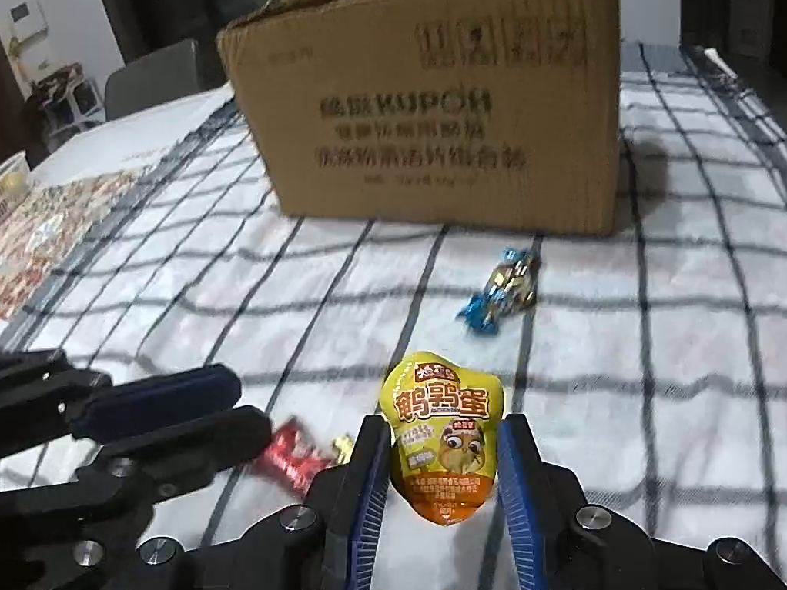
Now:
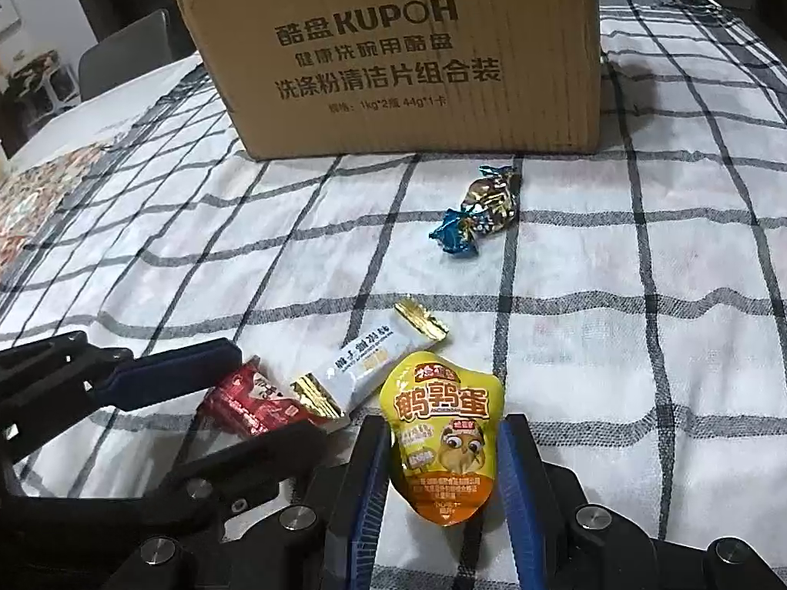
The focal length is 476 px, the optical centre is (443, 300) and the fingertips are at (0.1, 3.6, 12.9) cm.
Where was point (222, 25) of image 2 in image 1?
[267, 92]
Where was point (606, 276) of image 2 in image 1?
[611, 360]
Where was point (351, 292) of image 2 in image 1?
[383, 361]
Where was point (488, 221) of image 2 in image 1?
[508, 303]
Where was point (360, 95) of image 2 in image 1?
[394, 170]
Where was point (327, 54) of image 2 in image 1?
[367, 130]
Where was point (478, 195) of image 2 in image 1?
[500, 279]
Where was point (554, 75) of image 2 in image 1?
[576, 167]
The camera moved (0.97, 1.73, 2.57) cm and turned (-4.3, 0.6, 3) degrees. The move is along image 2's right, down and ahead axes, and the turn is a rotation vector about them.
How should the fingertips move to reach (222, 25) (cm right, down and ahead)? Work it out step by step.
Same point in image 1: (267, 92)
Lens distortion: too large to triangulate
Estimated depth ≈ 21.7 cm
Right of the camera ≈ -12.6 cm
Down from the camera ≈ -15.7 cm
Offset = (right, down, depth) − fingertips = (-12.6, -15.7, 21.7) − (0.1, 3.6, 12.9) = (-12.7, -19.3, 8.8) cm
Is that point where the fingertips would close? no
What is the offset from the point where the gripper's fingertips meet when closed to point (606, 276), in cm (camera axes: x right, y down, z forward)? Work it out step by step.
Same point in image 1: (611, 360)
Lens distortion: too large to triangulate
Estimated depth ≈ 18.4 cm
Right of the camera ≈ 6.6 cm
Down from the camera ≈ -1.0 cm
Offset = (right, down, depth) − fingertips = (6.6, -1.0, 18.4) − (0.1, 3.6, 12.9) = (6.5, -4.6, 5.5) cm
Is that point where the fingertips would close? no
